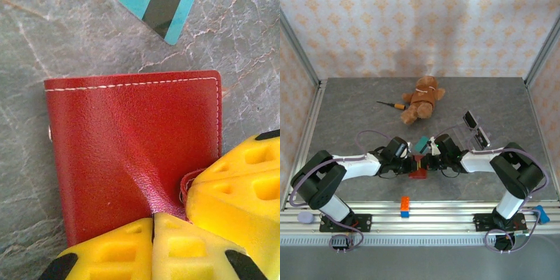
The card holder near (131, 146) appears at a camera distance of 8.1 cm.
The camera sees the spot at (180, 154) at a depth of 9.4 cm.
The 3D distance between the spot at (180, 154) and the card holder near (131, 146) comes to 2.3 cm.
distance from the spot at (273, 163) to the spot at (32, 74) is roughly 8.6 cm
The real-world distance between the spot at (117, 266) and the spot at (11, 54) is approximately 6.8 cm.
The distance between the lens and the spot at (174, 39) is 9.9 cm.
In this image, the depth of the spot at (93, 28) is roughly 8.1 cm.
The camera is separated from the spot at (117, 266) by 5.9 cm.
